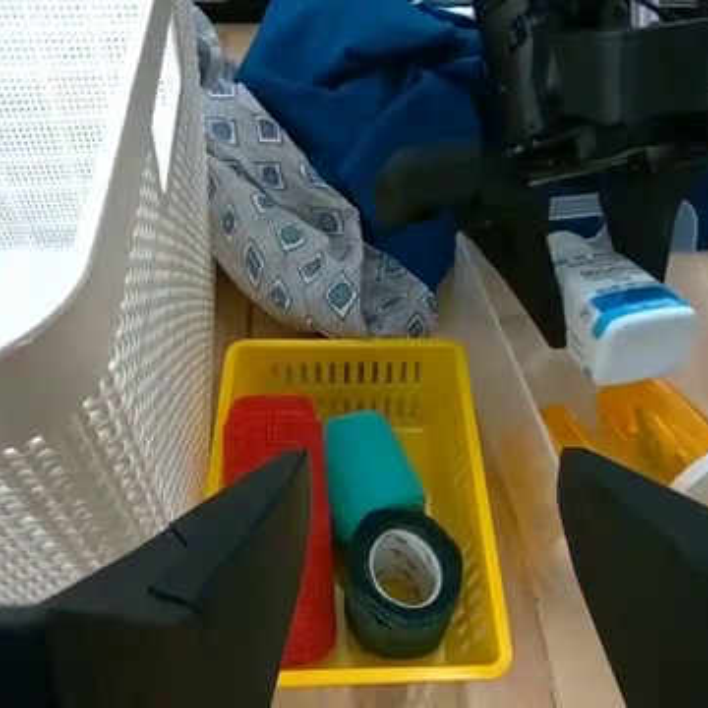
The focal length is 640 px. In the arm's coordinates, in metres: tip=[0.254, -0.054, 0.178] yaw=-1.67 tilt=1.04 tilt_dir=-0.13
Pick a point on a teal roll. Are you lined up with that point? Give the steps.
Teal roll: at (370, 461)
Going straight down, the gripper lands at: (390, 681)
Gap right in the picture ≈ -0.007 m
Gap up in the picture ≈ 0.093 m
Picture right, in the arm's axes = (cos(yaw), sin(yaw)) = (cos(-1.67), sin(-1.67)) = (-0.099, -0.995)
Picture up, in the arm's axes = (-sin(yaw), cos(yaw)) = (0.995, -0.099)
Move = gap right · picture right + gap up · picture up = -0.007 · (-0.099, -0.995) + 0.093 · (0.995, -0.099) = (0.093, -0.002) m
Goal = tip + move = (0.254, -0.054) + (0.093, -0.002) = (0.347, -0.056) m
Length of the move = √(0.093² + (-0.002)²) = 0.093 m
Lined up (within 0.02 m)? 0.093 ≥ 0.02, so no
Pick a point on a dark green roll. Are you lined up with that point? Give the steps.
Dark green roll: at (402, 575)
Going straight down, the gripper lands at: (390, 681)
Gap right in the picture ≈ 0.006 m
Gap up in the picture ≈ 0.043 m
Picture right, in the arm's axes = (cos(yaw), sin(yaw)) = (cos(-1.67), sin(-1.67)) = (-0.099, -0.995)
Picture up, in the arm's axes = (-sin(yaw), cos(yaw)) = (0.995, -0.099)
Move = gap right · picture right + gap up · picture up = 0.006 · (-0.099, -0.995) + 0.043 · (0.995, -0.099) = (0.042, -0.010) m
Goal = tip + move = (0.254, -0.054) + (0.042, -0.010) = (0.296, -0.064) m
Length of the move = √(0.042² + (-0.010)²) = 0.043 m
Lined up (within 0.02 m)? 0.043 ≥ 0.02, so no
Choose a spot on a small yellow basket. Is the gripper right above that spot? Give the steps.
Small yellow basket: at (476, 494)
Going straight down, the gripper lands at: (390, 681)
Gap right in the picture ≈ 0.036 m
Gap up in the picture ≈ 0.070 m
Picture right, in the arm's axes = (cos(yaw), sin(yaw)) = (cos(-1.67), sin(-1.67)) = (-0.099, -0.995)
Picture up, in the arm's axes = (-sin(yaw), cos(yaw)) = (0.995, -0.099)
Move = gap right · picture right + gap up · picture up = 0.036 · (-0.099, -0.995) + 0.070 · (0.995, -0.099) = (0.066, -0.043) m
Goal = tip + move = (0.254, -0.054) + (0.066, -0.043) = (0.320, -0.097) m
Length of the move = √(0.066² + (-0.043)²) = 0.079 m
Lined up (within 0.02 m)? 0.079 ≥ 0.02, so no
